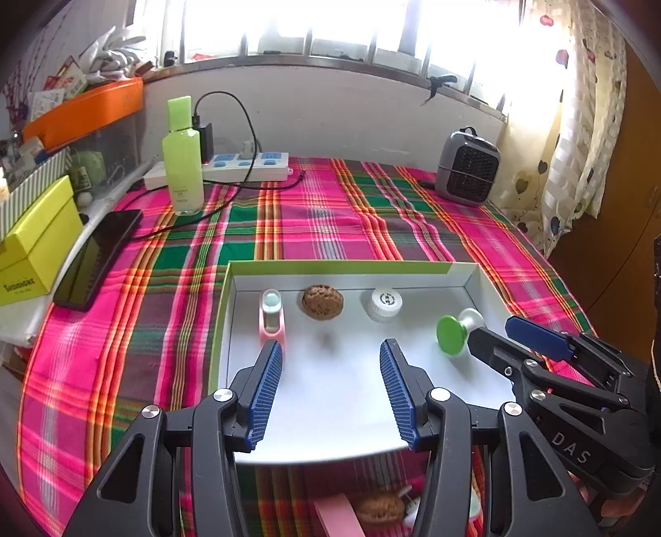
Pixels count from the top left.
Q1. Where in the image do you see a white cap, and how far from the camera (in centimetres)?
A1. <385, 305>, 19.9 cm

Q2. Find a walnut. Give the pixel, then the depth in centimetres.
A2. <322, 302>, 18.9 cm

